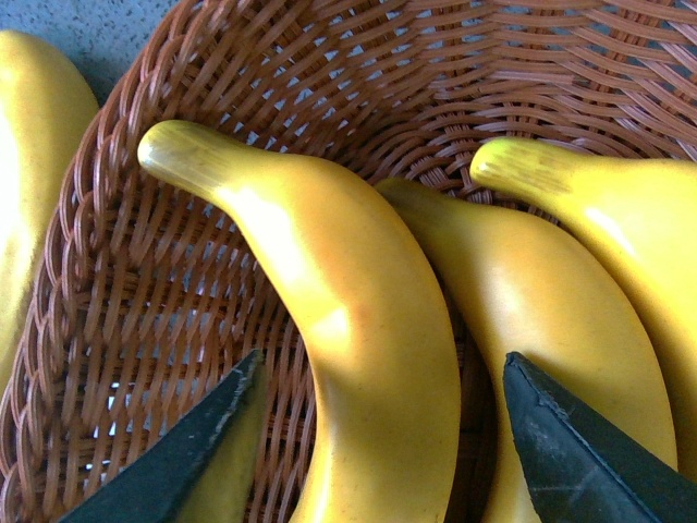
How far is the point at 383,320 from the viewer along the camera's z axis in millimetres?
97

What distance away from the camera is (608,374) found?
0.096m

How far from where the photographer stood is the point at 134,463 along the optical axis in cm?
6.4

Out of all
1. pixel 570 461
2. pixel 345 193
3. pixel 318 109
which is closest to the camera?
pixel 570 461

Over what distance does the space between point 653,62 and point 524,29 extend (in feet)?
0.118

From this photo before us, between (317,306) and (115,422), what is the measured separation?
82mm

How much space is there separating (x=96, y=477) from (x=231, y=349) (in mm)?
99

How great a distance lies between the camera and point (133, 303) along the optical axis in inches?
5.12

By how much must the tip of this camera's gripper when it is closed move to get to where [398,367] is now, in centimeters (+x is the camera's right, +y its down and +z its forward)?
(0.3, 0.0, -0.5)

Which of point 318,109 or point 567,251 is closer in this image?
point 567,251

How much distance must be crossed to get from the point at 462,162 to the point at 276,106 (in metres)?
0.063

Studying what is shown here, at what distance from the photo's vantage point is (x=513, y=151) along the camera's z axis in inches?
4.61

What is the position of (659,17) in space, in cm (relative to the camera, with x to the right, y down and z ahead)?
(7.8, -6.3, 10.9)

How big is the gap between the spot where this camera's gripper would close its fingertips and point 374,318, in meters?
0.012

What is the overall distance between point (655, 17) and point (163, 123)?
131 mm

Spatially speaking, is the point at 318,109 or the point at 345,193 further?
the point at 318,109

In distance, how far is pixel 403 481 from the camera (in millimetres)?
94

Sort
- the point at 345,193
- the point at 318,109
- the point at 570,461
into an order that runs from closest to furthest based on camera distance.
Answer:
the point at 570,461 < the point at 345,193 < the point at 318,109

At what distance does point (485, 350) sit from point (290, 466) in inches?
3.27

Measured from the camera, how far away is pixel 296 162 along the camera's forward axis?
0.112 metres

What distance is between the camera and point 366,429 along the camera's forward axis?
0.094m

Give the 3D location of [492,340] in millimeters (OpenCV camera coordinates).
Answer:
(37, 19, 110)

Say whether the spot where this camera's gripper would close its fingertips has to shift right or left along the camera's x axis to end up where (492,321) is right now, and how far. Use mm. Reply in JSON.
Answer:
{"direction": "right", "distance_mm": 28}

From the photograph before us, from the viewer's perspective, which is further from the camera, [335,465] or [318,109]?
[318,109]

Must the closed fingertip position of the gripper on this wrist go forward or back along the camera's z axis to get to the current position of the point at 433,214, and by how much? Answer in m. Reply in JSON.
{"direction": "forward", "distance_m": 0.022}

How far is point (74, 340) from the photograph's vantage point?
12.0 centimetres

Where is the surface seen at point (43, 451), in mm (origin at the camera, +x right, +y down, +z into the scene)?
(-83, 50, 117)
